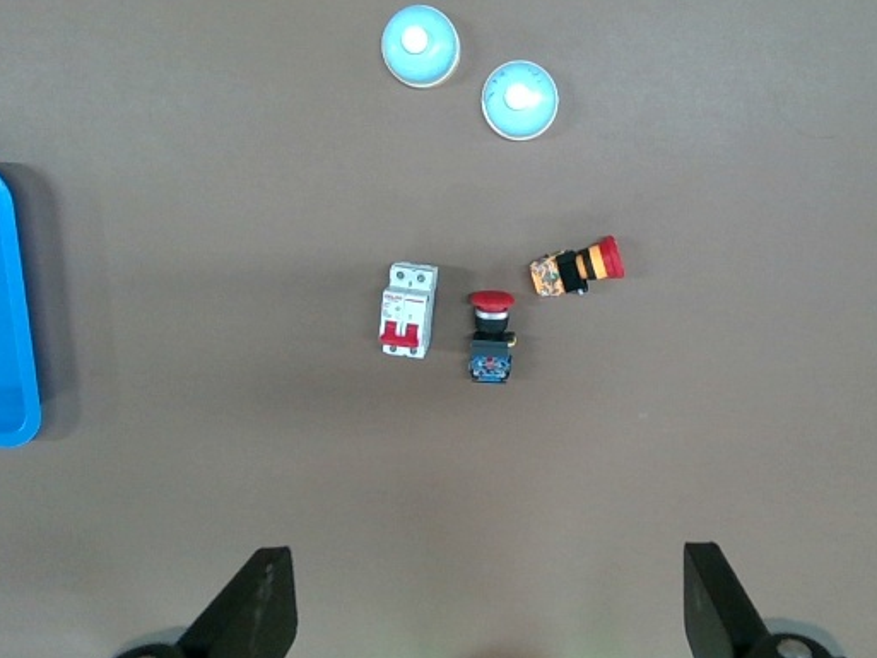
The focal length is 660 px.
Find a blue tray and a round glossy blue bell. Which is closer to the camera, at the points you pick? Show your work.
Blue tray: pixel (9, 380), depth ≈ 62.7 cm
Round glossy blue bell: pixel (419, 43), depth ≈ 51.3 cm
Comparison: 51.3 < 62.7
Closer to the camera: round glossy blue bell
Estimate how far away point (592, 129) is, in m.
0.562
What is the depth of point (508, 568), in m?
0.657
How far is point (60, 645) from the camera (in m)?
0.695
